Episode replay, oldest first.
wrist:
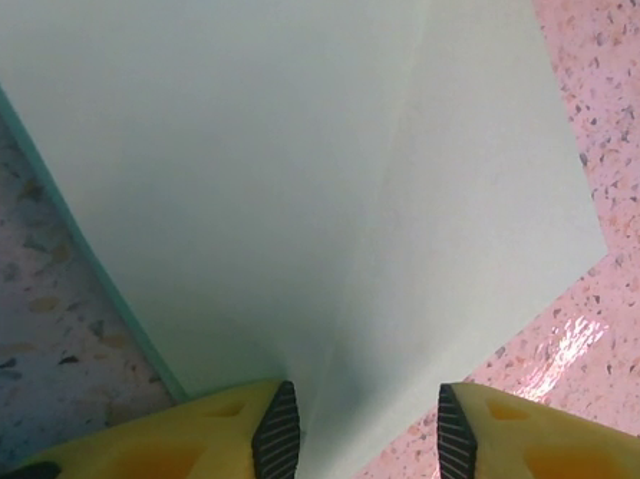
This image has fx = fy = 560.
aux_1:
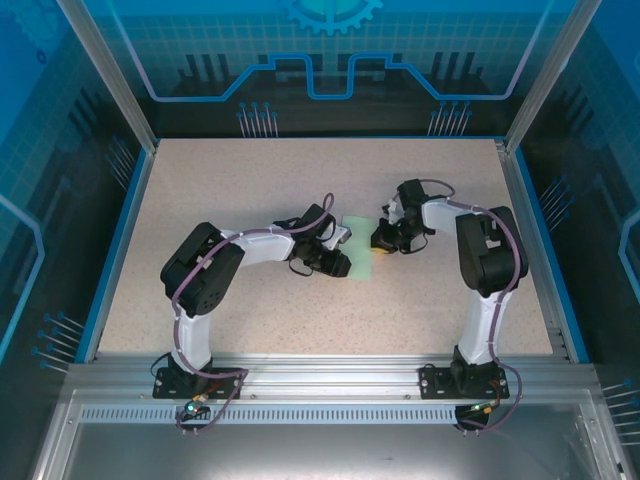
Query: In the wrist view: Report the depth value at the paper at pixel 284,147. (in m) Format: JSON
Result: {"estimate_m": 0.090}
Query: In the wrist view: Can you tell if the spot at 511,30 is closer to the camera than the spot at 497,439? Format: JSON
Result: {"estimate": false}
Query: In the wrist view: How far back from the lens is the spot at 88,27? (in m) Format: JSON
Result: {"estimate_m": 0.076}
